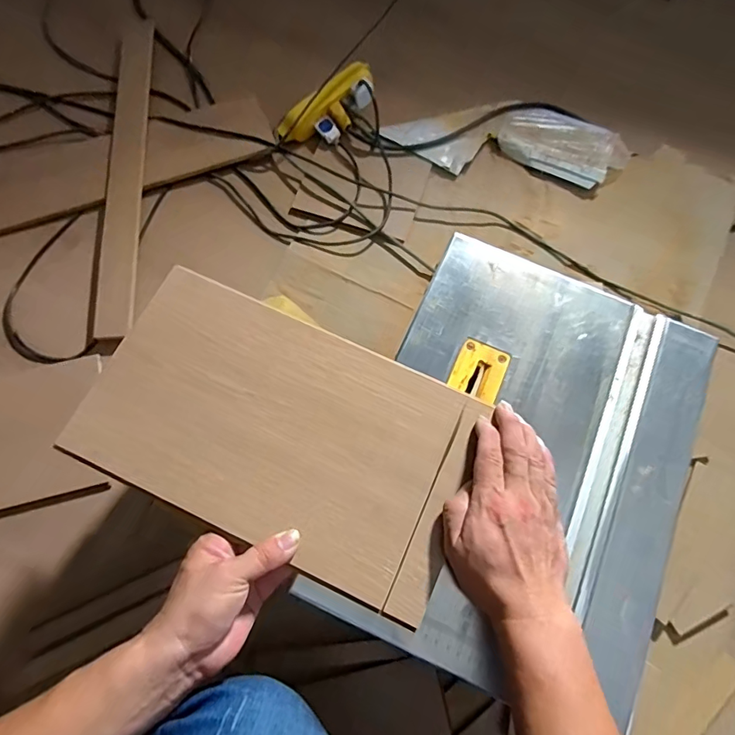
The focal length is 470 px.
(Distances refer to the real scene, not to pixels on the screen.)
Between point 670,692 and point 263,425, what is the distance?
2.143 ft

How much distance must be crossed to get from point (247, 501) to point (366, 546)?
11.1 cm

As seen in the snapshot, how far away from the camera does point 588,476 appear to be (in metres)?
0.439

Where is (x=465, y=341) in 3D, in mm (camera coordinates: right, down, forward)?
(100, -27, 479)

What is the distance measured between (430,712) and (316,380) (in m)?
0.476

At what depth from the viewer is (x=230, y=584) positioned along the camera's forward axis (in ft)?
1.167

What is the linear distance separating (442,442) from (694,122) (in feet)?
5.447

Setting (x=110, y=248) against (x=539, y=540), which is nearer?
(x=539, y=540)

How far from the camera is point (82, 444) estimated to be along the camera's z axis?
1.374 feet

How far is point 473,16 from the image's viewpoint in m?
1.538

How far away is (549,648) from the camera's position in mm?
332

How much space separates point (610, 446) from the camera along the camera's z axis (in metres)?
0.451

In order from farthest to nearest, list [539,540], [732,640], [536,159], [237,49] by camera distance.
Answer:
[237,49] → [536,159] → [732,640] → [539,540]

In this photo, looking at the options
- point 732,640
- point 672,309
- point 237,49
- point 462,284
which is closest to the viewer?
point 462,284

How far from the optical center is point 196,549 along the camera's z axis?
0.392m

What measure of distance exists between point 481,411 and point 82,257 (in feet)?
2.431

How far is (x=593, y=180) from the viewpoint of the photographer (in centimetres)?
87.6

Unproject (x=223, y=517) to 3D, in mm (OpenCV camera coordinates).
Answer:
(-125, 131, 408)

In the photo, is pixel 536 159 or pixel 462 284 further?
pixel 536 159

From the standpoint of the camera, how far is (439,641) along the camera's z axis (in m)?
0.393

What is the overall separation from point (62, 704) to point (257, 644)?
1.048 ft

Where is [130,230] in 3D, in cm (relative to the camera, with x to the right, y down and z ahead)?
(-41.6, -24.1, 82.3)
